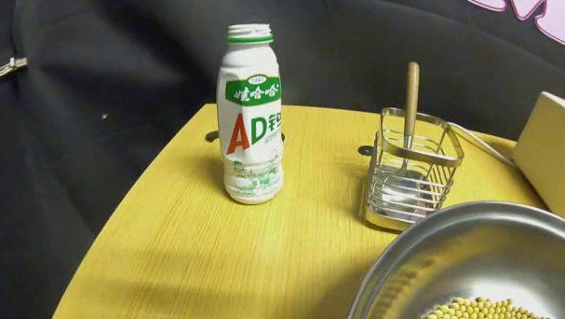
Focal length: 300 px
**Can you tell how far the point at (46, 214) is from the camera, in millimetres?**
459 mm.

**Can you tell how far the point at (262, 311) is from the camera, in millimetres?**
187 mm.

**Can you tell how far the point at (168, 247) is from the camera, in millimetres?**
239 mm.

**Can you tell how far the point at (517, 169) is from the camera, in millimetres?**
418 mm.

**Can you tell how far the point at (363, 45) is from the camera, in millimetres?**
549 mm.

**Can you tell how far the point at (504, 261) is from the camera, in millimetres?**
191 mm.

